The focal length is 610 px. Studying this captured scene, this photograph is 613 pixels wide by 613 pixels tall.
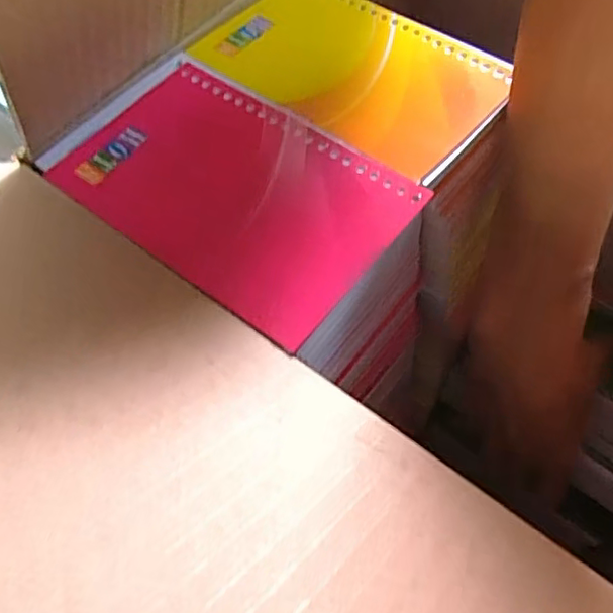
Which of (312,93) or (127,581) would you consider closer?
(127,581)

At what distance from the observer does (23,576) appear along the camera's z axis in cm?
12.2

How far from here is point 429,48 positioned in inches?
10.51

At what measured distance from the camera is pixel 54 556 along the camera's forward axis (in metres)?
0.126

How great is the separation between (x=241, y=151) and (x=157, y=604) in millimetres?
169

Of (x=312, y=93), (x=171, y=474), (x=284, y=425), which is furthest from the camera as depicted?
(x=312, y=93)

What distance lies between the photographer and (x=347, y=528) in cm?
14.6

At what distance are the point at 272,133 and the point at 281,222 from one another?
4.3 cm

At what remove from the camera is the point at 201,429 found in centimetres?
16.2

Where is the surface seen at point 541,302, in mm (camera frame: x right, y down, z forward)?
(101, -2, 253)

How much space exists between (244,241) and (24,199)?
0.259 ft

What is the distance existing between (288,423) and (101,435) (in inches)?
1.87

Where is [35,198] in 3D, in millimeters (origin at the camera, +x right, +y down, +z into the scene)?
(-96, -39, 229)

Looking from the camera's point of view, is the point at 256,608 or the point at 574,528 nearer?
the point at 256,608

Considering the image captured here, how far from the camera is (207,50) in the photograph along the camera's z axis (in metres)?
0.277

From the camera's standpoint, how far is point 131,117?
25.7 cm

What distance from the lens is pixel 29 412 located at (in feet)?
0.502

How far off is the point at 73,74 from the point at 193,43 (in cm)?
7.2

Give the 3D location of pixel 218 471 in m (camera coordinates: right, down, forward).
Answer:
(-0.021, 0.040, 0.152)

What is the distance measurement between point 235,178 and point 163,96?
2.21 inches

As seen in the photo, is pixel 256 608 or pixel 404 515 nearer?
pixel 256 608

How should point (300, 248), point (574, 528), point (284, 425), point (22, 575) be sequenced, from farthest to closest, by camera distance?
point (574, 528) → point (300, 248) → point (284, 425) → point (22, 575)

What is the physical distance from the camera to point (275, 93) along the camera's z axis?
0.258m
